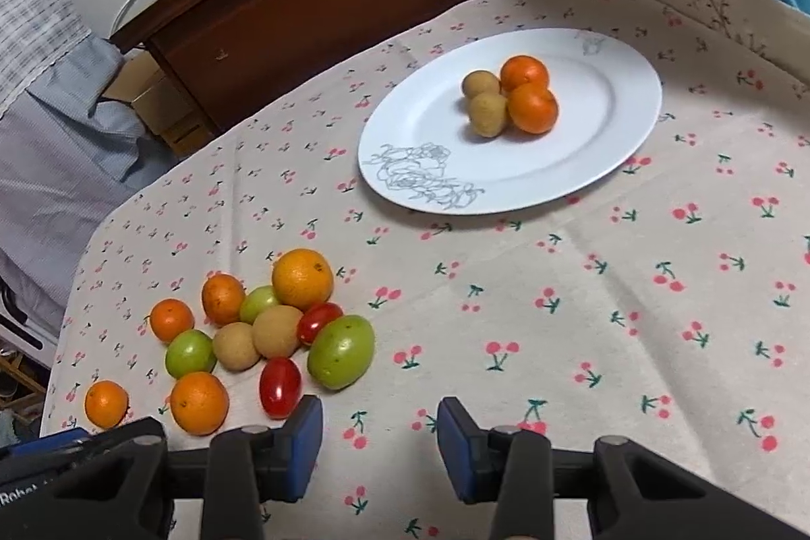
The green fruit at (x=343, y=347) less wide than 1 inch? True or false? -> false
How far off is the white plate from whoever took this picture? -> around 12.3 inches
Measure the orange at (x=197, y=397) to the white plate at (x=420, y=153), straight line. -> around 8.0 inches
